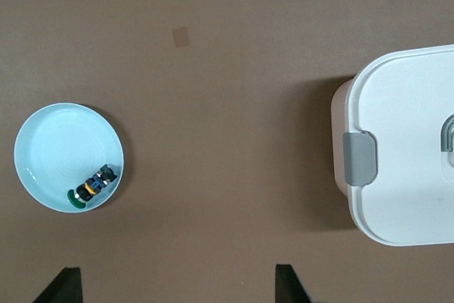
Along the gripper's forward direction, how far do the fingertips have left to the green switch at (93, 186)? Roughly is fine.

14 inches

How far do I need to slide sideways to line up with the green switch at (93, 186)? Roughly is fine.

6 inches left

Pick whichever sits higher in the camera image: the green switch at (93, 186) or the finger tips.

the green switch at (93, 186)

